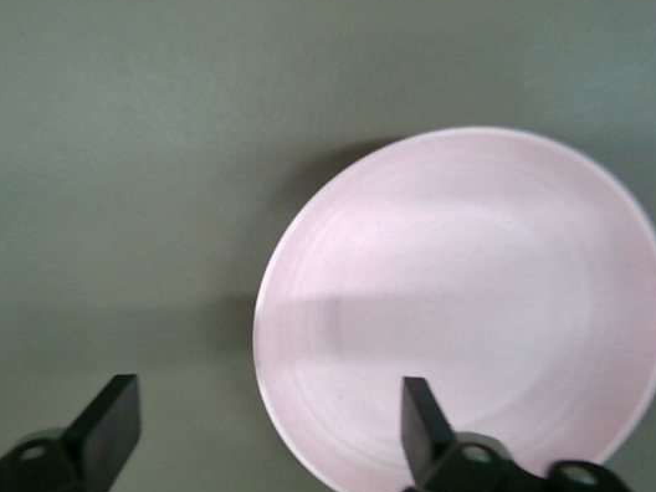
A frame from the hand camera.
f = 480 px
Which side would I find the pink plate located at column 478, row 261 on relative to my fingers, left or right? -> right
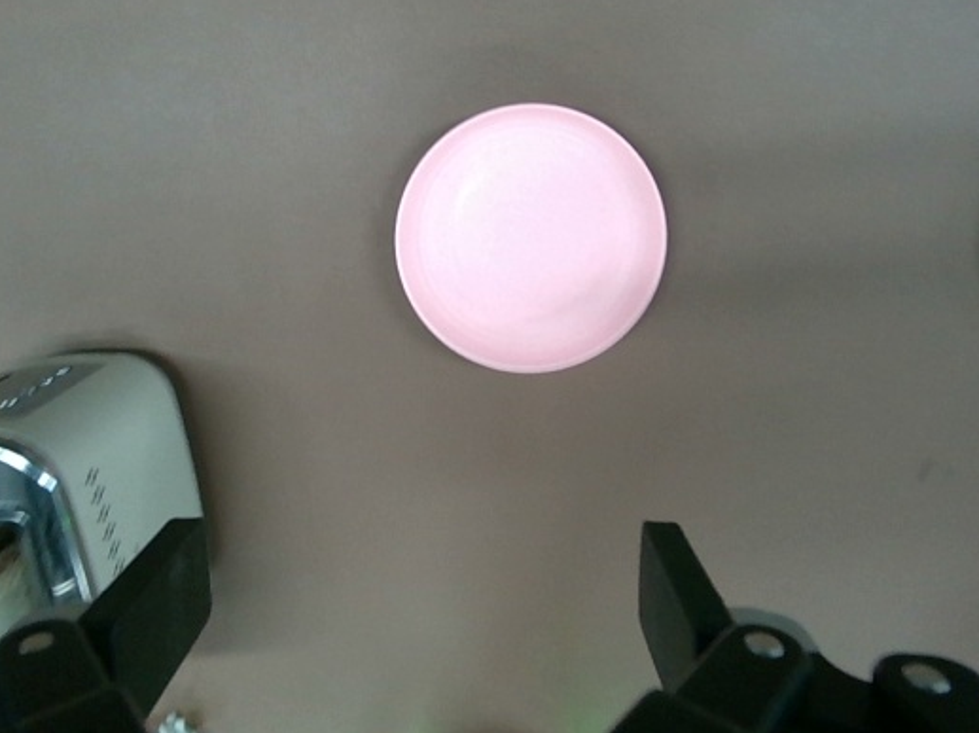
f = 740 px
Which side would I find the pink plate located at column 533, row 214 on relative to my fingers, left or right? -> right
